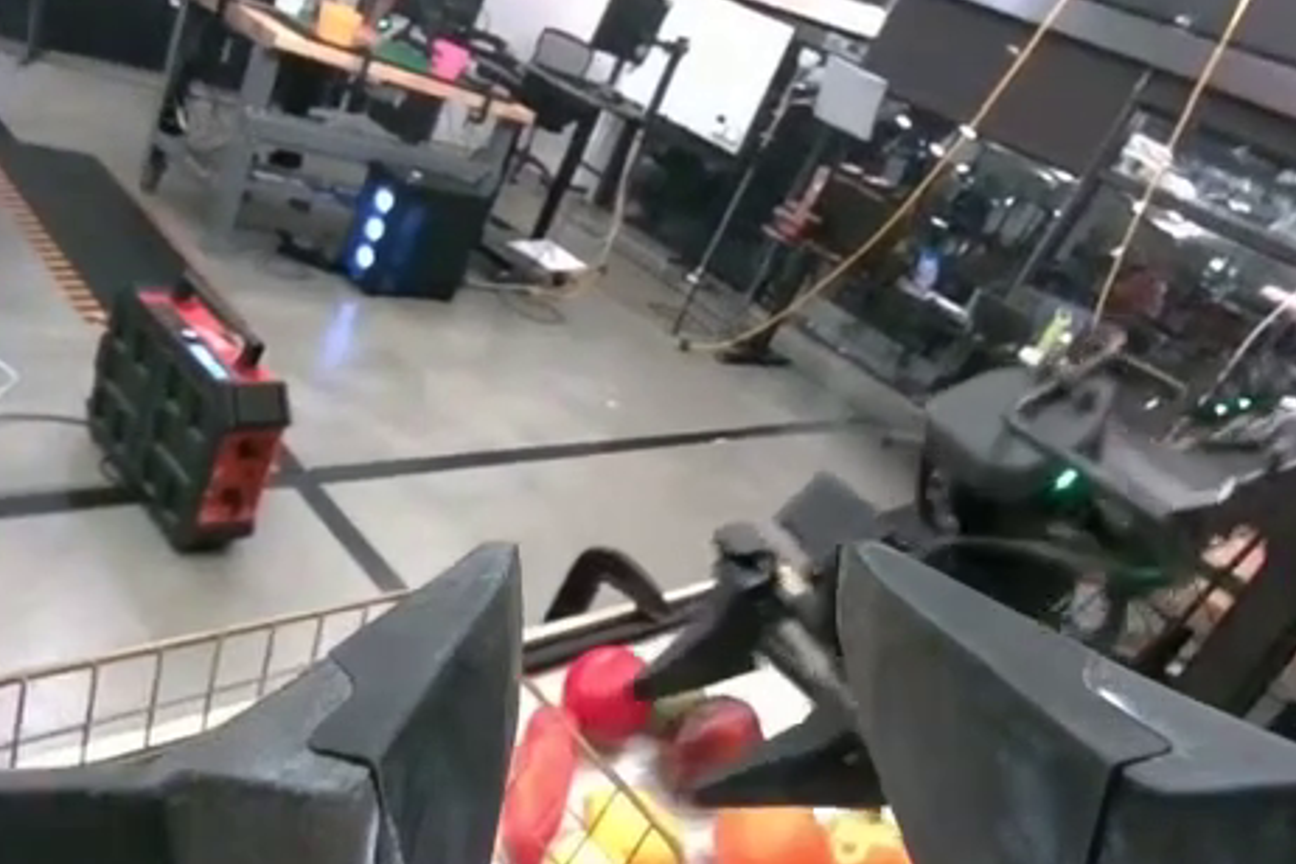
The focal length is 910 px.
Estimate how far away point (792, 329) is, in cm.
528.1
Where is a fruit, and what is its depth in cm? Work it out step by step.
Position in the image: (772, 851)
Edge pixels: (716, 862), (828, 862)
Apparent span = 828 - 716 = 112 px
Actual span ≈ 7.3 cm
Depth = focal length * actual span / apparent span = 910 * 7.3 / 112 = 59.3 cm
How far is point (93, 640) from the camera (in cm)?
163.8
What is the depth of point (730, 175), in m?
5.17
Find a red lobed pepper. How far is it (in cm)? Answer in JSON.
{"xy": [542, 767], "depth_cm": 59.2}
